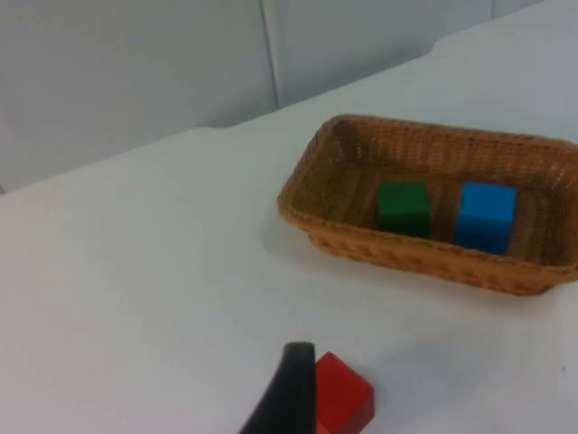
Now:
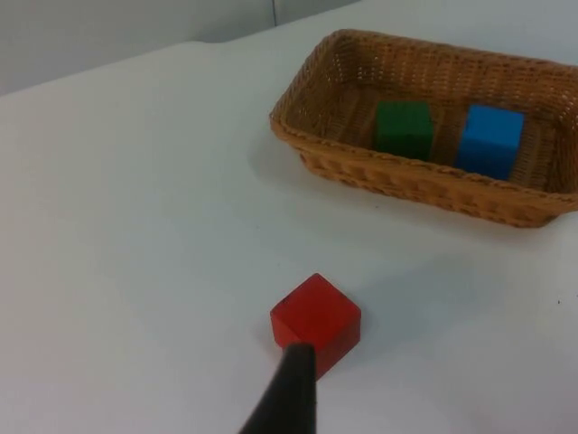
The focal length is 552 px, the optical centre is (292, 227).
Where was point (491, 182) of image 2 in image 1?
[489, 256]
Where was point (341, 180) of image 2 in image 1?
[348, 255]
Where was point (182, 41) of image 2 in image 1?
[192, 127]
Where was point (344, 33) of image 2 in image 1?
[342, 118]
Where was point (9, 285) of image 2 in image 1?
[35, 373]
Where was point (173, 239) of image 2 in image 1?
[190, 320]
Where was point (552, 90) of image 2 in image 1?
[541, 163]
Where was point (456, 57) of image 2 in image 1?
[448, 136]
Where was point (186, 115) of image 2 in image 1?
[198, 198]
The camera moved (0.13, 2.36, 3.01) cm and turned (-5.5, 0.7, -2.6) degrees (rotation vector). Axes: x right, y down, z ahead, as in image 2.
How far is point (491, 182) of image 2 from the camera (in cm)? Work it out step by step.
In image 1: (489, 256)
Lens distortion: small
With the camera's turn undone = (489, 256) rotated by (5.5, -0.7, 2.6) degrees = (481, 212)
Shift in y = 212 − 182 = 30 px
Pixels from centre = 212 − 227 = -15 px
Depth = (focal length × move down − pixels from centre × move ahead) / shift = (552 × 2.36 − (-15) × 3.01) / 30 = (1302.72 − (-45.15)) / 30 = 1347.87 / 30 = 44.9 cm
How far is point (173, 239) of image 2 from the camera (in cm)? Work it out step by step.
In image 1: (190, 320)
Lens distortion: small
With the camera's turn undone = (190, 320) rotated by (5.5, -0.7, 2.6) degrees = (181, 262)
Shift in y = 262 − 239 = 23 px
Pixels from centre = 262 − 227 = 35 px
Depth = (focal length × move down − pixels from centre × move ahead) / shift = (552 × 2.36 − 35 × 3.01) / 23 = (1302.72 − 105.35) / 23 = 1197.37 / 23 = 52.1 cm
